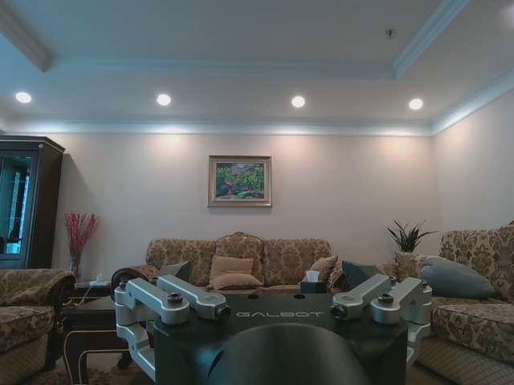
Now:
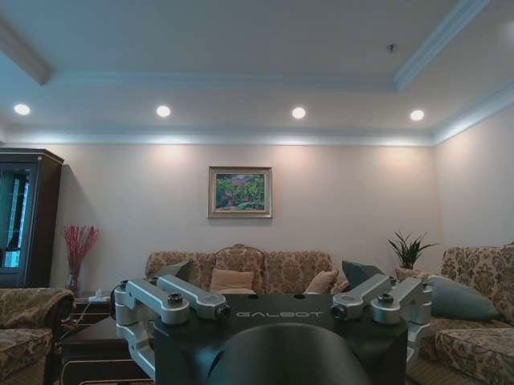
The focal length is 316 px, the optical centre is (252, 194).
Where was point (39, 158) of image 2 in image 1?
[41, 145]
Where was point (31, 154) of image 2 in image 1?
[32, 142]
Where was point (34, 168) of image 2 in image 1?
[36, 155]
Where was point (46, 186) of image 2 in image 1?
[47, 174]
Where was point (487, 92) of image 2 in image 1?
[486, 80]
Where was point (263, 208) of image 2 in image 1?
[262, 196]
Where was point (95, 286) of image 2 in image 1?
[96, 272]
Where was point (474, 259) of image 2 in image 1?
[471, 241]
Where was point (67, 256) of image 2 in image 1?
[68, 243]
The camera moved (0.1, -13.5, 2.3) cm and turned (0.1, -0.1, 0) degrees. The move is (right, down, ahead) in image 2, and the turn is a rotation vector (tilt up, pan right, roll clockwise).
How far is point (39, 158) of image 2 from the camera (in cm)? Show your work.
In image 1: (41, 145)
Lens distortion: small
Without the rotation = (41, 145) rotated by (-0.1, 0.1, 0) degrees = (42, 146)
Shift in y = 146 − 158 = -12 px
Pixels from centre = 146 − 194 = -48 px
Depth = (focal length × move down − pixels from centre × move ahead) / shift = (316 × (-13.5) − (-48) × 2.3) / (-12) = (-4266 − (-110.4)) / (-12) = -4155.6 / (-12) = 346.3 cm
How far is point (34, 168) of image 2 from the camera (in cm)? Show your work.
In image 1: (36, 155)
Lens distortion: small
Without the rotation = (36, 155) rotated by (-0.1, 0.1, 0) degrees = (37, 156)
Shift in y = 156 − 168 = -12 px
Pixels from centre = 156 − 194 = -38 px
Depth = (focal length × move down − pixels from centre × move ahead) / shift = (316 × (-13.5) − (-38) × 2.3) / (-12) = (-4266 − (-87.4)) / (-12) = -4178.6 / (-12) = 348.2 cm
